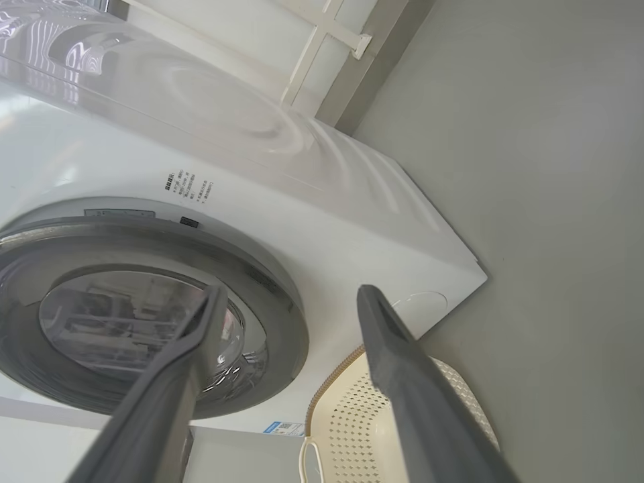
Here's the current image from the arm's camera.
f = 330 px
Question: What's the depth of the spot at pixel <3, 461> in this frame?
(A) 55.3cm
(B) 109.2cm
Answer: B

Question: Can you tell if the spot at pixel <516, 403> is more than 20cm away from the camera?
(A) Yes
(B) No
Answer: A

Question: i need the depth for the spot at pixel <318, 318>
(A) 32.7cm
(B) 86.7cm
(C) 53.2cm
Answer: C

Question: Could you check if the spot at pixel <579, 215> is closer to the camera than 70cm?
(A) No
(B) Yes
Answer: B

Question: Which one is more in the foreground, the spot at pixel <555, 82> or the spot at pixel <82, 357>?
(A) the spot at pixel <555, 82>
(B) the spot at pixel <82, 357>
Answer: B

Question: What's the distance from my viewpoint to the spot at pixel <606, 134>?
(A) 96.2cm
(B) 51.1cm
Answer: B

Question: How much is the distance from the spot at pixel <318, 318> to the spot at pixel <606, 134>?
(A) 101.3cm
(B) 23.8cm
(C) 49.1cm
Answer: C

